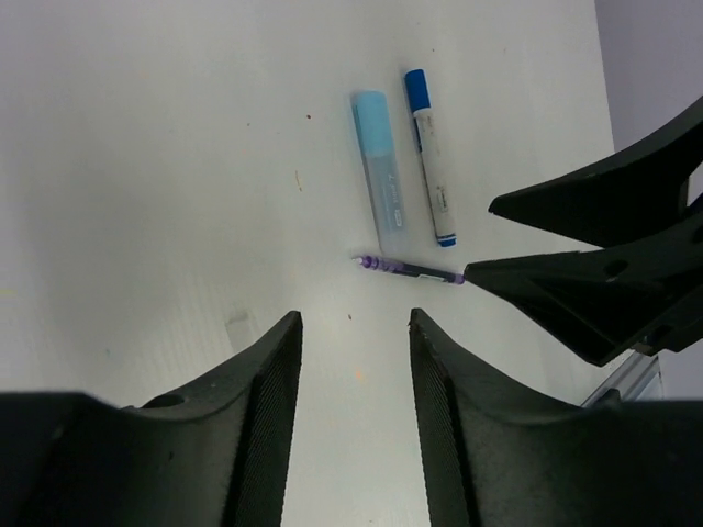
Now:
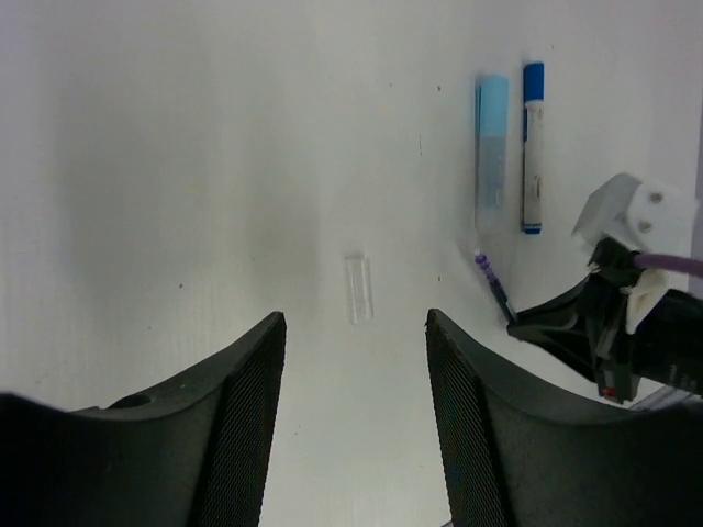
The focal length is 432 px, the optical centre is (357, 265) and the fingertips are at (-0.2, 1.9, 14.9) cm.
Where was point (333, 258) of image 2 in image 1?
[217, 326]
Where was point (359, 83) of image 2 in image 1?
[211, 130]
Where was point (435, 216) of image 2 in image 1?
[331, 253]
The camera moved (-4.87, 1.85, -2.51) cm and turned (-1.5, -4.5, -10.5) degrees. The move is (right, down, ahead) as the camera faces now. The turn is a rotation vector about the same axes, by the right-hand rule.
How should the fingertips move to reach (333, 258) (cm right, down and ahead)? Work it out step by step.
In image 1: (217, 326)
Lens distortion: small
Corrected for the turn = (217, 326) rotated by (1.5, 4.5, 10.5) degrees = (246, 291)
Disparity in x = 246 − 333 = -87 px
Pixels from centre = 246 − 357 = -111 px
Depth = (focal length × move right − pixels from centre × move ahead) ÷ disparity = (432 × (-4.87) − (-111) × (-2.51)) ÷ (-87) = (-2103.84 − 278.61) ÷ (-87) = -2382.45 ÷ (-87) = 27.4 cm
Right of the camera = (x − centre x) × depth ÷ focal length = (333 − 357) × 27.4 ÷ 432 = -1.5 cm
Down from the camera = (y − centre y) × depth ÷ focal length = (258 − 265) × 27.4 ÷ 432 = -0.4 cm
From the fingertips = (right, down, depth) − fingertips = (-1.5, -0.4, 27.4) − (-0.2, 1.9, 14.9) = (-1.3, -2.3, 12.5) cm
Is that point where the fingertips would close? no
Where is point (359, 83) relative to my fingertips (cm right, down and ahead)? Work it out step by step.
In image 1: (211, 130)
Lens distortion: small
Corrected for the turn = (211, 130) rotated by (1.5, 4.5, 10.5) degrees = (274, 99)
Disparity in x = 274 − 359 = -85 px
Pixels from centre = 274 − 357 = -83 px
Depth = (focal length × move right − pixels from centre × move ahead) ÷ disparity = (432 × (-4.87) − (-83) × (-2.51)) ÷ (-85) = (-2103.84 − 208.33) ÷ (-85) = -2312.17 ÷ (-85) = 27.2 cm
Right of the camera = (x − centre x) × depth ÷ focal length = (359 − 357) × 27.2 ÷ 432 = 0.1 cm
Down from the camera = (y − centre y) × depth ÷ focal length = (83 − 265) × 27.2 ÷ 432 = -11.5 cm
From the fingertips = (right, down, depth) − fingertips = (0.1, -11.5, 27.2) − (-0.2, 1.9, 14.9) = (0.3, -13.4, 12.3) cm
Is that point where the fingertips would close? no
